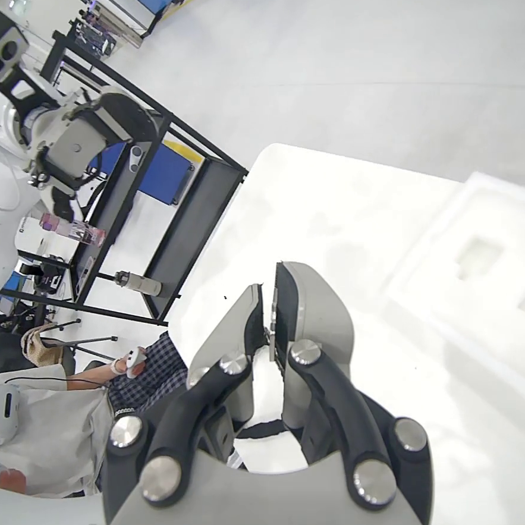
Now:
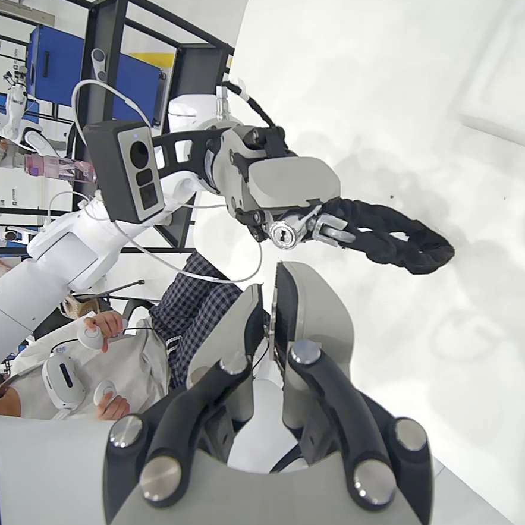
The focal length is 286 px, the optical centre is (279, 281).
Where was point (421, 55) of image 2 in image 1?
[371, 238]
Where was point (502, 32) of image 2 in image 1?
[423, 243]
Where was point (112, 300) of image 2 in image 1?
[78, 351]
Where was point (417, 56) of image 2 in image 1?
[368, 238]
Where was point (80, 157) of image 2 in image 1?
[94, 222]
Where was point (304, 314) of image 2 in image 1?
moved
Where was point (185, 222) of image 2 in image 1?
[172, 295]
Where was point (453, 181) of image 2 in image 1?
[379, 341]
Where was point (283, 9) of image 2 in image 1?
[283, 170]
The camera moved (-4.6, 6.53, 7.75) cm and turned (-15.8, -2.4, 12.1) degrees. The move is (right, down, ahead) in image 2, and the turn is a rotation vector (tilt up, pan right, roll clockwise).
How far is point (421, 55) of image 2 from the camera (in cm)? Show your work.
Same point in image 1: (371, 238)
Lens distortion: too large to triangulate
Depth ≈ 35.8 cm
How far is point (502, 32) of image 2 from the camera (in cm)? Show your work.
Same point in image 1: (423, 243)
Lens distortion: too large to triangulate
Depth ≈ 27.1 cm
